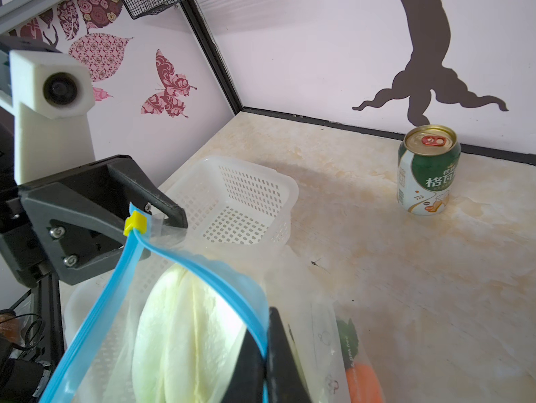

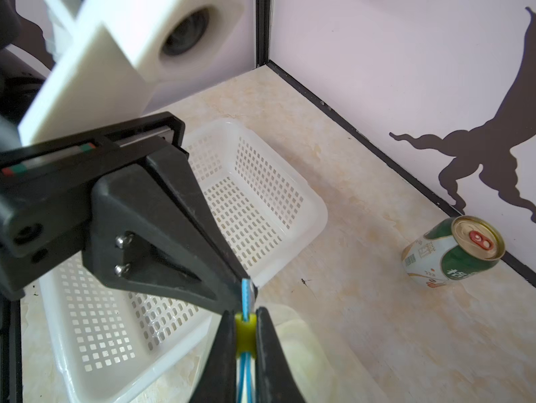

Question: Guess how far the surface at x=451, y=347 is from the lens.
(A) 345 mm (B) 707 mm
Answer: (A)

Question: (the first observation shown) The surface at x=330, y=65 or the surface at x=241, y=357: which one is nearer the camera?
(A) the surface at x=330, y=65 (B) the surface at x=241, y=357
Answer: (B)

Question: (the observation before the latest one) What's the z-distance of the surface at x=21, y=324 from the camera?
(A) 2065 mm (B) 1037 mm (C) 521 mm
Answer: (C)

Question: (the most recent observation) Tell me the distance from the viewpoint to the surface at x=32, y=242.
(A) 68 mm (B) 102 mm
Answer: (A)

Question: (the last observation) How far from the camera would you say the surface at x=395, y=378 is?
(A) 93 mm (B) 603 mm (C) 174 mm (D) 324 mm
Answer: (D)

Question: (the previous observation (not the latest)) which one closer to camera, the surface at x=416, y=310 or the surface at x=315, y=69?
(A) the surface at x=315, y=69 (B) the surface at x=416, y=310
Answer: (B)

